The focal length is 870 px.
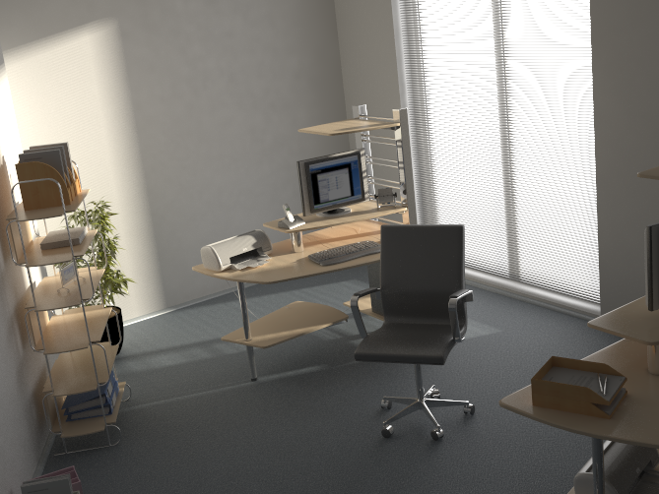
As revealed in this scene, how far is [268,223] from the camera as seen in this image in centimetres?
595

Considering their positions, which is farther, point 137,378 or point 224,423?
point 137,378

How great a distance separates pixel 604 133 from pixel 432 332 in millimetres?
1816

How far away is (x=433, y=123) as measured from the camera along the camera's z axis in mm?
6942

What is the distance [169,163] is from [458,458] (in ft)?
11.7

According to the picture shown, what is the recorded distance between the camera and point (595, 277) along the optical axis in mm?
5934

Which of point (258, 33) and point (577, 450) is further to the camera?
point (258, 33)

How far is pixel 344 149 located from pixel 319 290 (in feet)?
4.65

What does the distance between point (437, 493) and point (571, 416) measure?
1.14 metres

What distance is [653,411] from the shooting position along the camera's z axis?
3236 mm

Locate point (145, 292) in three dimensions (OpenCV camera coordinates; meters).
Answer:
(-1.45, 0.36, 7.04)

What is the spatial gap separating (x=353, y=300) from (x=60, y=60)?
3107 mm

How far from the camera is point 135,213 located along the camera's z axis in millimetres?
6877

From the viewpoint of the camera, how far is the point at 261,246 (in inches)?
226

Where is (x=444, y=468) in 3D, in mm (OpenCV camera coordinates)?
(581, 1116, 4410)

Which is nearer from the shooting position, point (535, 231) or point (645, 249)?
point (645, 249)

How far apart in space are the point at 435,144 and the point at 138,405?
320 cm

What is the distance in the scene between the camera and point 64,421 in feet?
16.9

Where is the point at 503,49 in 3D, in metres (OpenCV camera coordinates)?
(1.27, -1.44, 6.25)

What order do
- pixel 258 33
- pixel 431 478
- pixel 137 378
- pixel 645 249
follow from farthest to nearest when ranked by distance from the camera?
pixel 258 33 > pixel 137 378 > pixel 431 478 > pixel 645 249

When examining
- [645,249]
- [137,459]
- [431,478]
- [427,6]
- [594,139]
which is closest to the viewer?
[645,249]

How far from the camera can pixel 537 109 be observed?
20.1 feet

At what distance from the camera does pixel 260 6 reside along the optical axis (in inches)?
282
